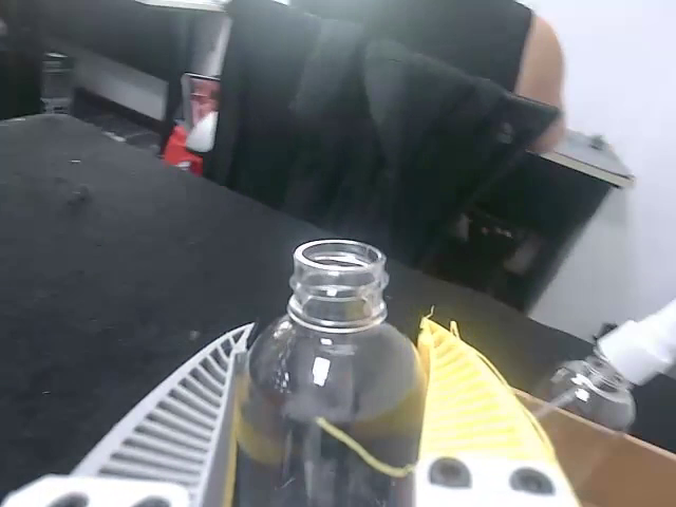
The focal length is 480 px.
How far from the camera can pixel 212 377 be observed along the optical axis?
0.333 feet

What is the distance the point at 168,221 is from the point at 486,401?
372 mm

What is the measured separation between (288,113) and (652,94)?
1.191 m

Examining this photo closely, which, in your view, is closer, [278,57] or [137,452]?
[137,452]

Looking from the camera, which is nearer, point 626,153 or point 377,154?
point 377,154

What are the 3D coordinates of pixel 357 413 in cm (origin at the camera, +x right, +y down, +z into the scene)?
(0.7, 3.3, 9.5)

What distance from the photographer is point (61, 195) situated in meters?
0.404

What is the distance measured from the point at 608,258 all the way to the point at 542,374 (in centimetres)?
127.7

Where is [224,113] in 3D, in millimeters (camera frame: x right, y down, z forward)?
(-141, -188, 674)

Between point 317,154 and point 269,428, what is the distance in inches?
22.68

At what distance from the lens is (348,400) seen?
0.096m

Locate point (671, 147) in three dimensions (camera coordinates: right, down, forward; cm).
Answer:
(95.5, -27.6, 131.8)

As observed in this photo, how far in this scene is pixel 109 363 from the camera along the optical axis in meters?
0.273

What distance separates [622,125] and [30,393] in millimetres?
1567

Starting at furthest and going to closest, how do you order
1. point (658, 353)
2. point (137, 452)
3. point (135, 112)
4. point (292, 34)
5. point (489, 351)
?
point (135, 112), point (292, 34), point (489, 351), point (658, 353), point (137, 452)

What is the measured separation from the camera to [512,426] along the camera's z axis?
8.8cm

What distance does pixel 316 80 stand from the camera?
0.610 m

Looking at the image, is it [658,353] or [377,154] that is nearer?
[658,353]

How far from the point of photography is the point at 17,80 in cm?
163.6

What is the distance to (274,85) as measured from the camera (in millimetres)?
630

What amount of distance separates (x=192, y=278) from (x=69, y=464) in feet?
0.537

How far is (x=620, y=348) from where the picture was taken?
0.209m

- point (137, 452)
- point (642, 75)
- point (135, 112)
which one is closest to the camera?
point (137, 452)
